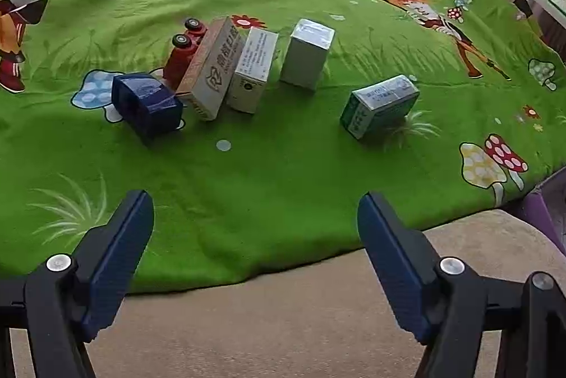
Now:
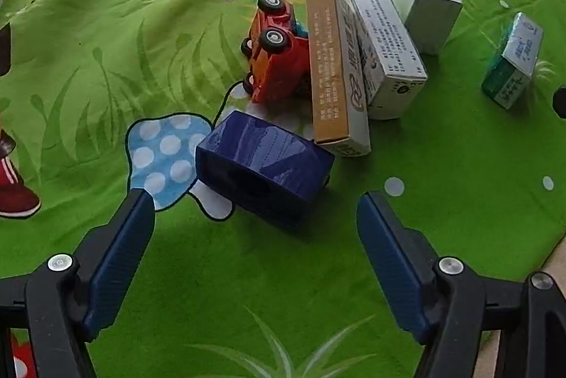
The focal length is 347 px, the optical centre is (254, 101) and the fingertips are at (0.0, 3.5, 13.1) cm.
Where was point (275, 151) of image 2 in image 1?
[149, 88]
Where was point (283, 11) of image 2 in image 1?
[199, 30]
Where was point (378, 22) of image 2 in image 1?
[253, 49]
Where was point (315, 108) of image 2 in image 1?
[183, 77]
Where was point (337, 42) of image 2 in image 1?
[211, 47]
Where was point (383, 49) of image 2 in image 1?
[244, 60]
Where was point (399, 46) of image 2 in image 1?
[258, 62]
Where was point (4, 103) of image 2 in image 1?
[28, 37]
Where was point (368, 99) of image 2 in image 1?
[227, 89]
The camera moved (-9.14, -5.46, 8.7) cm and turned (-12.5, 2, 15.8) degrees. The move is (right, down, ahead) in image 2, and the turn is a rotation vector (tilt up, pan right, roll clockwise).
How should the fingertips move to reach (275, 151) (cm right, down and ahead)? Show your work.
Match in image 1: (149, 88)
Lens distortion: small
Without the rotation = (149, 88) rotated by (12.5, -2, -15.8) degrees = (123, 43)
Disparity in x = 123 − 275 = -152 px
Pixels from centre = 123 − 254 = -131 px
Depth = (focal length × move right − pixels from centre × move ahead) ÷ disparity = (347 × (-9.14) − (-131) × 8.7) ÷ (-152) = (-3171.58 − (-1139.7)) ÷ (-152) = -2031.88 ÷ (-152) = 13.4 cm
Right of the camera = (x − centre x) × depth ÷ focal length = (275 − 254) × 13.4 ÷ 347 = 0.8 cm
Down from the camera = (y − centre y) × depth ÷ focal length = (151 − 101) × 13.4 ÷ 347 = 1.9 cm
From the fingertips = (right, down, depth) − fingertips = (0.8, 1.9, 13.4) − (0.0, 3.5, 13.1) = (0.8, -1.6, 0.3) cm
Would closing now pinch that exact spot? maybe
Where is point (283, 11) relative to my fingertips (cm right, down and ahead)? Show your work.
Match in image 1: (199, 30)
Lens distortion: small
Without the rotation = (199, 30) rotated by (12.5, -2, -15.8) degrees = (153, -32)
Disparity in x = 153 − 283 = -130 px
Pixels from centre = 153 − 254 = -101 px
Depth = (focal length × move right − pixels from centre × move ahead) ÷ disparity = (347 × (-9.14) − (-101) × 8.7) ÷ (-130) = (-3171.58 − (-878.7)) ÷ (-130) = -2292.88 ÷ (-130) = 17.6 cm
Right of the camera = (x − centre x) × depth ÷ focal length = (283 − 254) × 17.6 ÷ 347 = 1.5 cm
Down from the camera = (y − centre y) × depth ÷ focal length = (11 − 101) × 17.6 ÷ 347 = -4.6 cm
From the fingertips = (right, down, depth) − fingertips = (1.5, -4.6, 17.6) − (0.0, 3.5, 13.1) = (1.5, -8.1, 4.5) cm
Would closing now pinch that exact spot? no
